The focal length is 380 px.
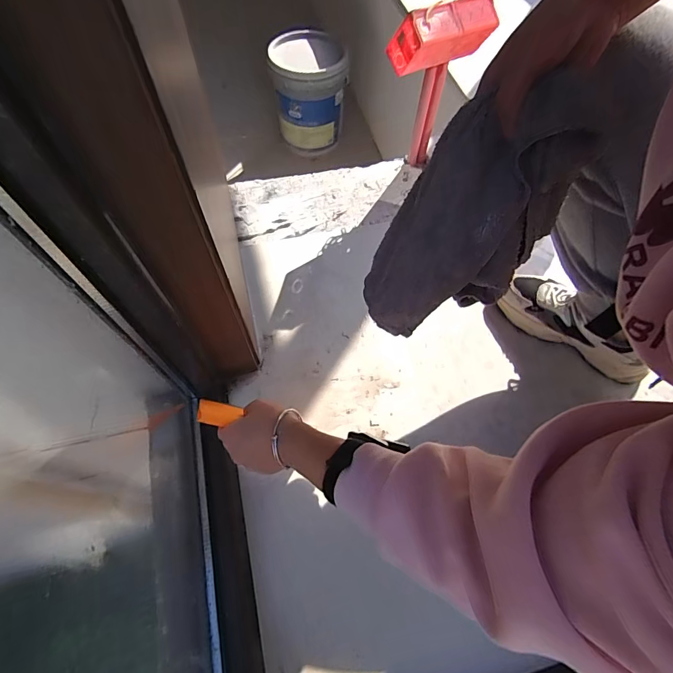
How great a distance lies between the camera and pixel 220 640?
0.424 meters

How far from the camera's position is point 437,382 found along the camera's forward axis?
61.1cm

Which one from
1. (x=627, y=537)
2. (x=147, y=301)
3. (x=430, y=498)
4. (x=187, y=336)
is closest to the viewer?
(x=627, y=537)

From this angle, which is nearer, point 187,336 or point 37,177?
point 37,177

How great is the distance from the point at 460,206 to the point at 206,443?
1.468 ft

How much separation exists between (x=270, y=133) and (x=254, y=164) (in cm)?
16.0

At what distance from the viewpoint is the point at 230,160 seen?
66.76 inches

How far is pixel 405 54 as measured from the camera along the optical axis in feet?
1.996

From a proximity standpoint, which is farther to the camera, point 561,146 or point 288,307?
point 288,307

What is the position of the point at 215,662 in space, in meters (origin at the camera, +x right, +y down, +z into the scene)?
(-0.131, 0.353, 0.416)

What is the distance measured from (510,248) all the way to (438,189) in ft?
0.274

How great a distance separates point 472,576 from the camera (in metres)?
0.238

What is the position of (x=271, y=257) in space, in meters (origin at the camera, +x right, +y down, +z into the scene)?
(-0.122, -0.147, 0.716)

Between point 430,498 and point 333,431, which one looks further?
point 333,431

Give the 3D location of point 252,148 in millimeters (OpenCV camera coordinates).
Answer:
(-379, -851, 1738)

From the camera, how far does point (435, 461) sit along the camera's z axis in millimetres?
305

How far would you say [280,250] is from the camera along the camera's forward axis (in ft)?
2.386

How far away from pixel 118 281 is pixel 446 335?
48.6 cm

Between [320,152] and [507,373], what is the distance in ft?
4.688

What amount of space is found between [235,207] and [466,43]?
1.648 ft

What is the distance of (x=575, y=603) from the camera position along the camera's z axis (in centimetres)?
18.8

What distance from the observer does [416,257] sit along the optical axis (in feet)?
1.164

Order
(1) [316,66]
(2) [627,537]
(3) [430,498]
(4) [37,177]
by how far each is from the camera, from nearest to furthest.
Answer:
1. (2) [627,537]
2. (4) [37,177]
3. (3) [430,498]
4. (1) [316,66]
